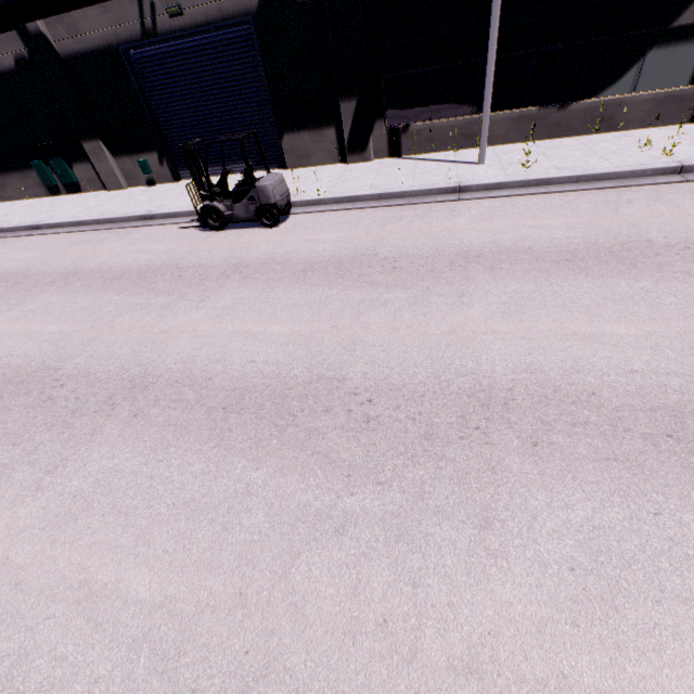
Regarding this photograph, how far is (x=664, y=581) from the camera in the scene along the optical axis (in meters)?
2.62

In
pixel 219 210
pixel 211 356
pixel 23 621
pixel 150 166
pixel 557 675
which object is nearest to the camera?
pixel 557 675

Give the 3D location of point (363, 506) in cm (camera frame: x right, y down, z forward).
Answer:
(16, 156, 338)

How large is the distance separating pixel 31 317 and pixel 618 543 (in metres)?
10.5

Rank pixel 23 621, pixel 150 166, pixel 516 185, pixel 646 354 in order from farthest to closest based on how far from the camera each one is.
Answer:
pixel 150 166 > pixel 516 185 > pixel 646 354 > pixel 23 621

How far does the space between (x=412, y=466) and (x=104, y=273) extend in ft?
30.3

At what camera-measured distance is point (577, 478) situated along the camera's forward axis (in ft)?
10.8

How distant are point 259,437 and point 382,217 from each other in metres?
6.94

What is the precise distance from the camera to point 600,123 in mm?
10984

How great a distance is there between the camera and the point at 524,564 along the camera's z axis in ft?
9.29

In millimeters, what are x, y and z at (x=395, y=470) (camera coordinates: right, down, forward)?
(504, 1286, 3625)

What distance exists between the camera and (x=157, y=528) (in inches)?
138

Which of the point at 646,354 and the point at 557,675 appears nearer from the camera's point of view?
the point at 557,675

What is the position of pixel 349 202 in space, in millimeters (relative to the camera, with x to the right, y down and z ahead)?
(79, -4234, 10148)

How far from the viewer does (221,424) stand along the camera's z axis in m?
4.45

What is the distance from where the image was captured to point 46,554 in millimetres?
3475

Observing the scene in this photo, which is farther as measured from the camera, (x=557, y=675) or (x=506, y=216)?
(x=506, y=216)

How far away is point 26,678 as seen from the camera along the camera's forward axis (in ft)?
8.97

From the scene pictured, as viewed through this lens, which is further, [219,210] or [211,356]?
[219,210]

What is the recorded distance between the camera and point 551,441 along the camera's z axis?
11.9 feet

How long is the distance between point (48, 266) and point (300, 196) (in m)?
7.54

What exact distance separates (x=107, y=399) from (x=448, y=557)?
502 centimetres

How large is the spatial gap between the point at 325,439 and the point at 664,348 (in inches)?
172
